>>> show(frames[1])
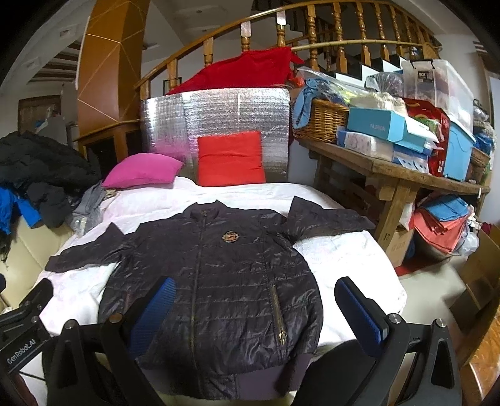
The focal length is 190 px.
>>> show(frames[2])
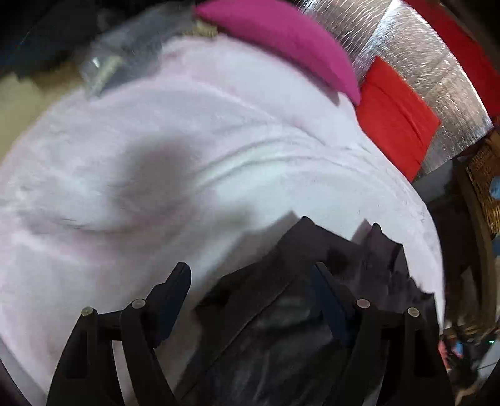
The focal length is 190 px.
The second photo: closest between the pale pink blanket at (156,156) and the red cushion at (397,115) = pale pink blanket
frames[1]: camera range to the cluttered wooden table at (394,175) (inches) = 20.1
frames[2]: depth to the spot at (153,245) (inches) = 6.2
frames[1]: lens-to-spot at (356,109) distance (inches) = 24.1
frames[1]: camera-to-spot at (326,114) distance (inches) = 29.2
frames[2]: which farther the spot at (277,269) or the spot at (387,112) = spot at (387,112)
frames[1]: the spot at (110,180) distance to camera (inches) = 28.7
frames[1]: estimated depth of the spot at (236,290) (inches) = 15.0
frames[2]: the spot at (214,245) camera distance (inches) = 7.0
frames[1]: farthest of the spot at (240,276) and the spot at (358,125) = spot at (358,125)
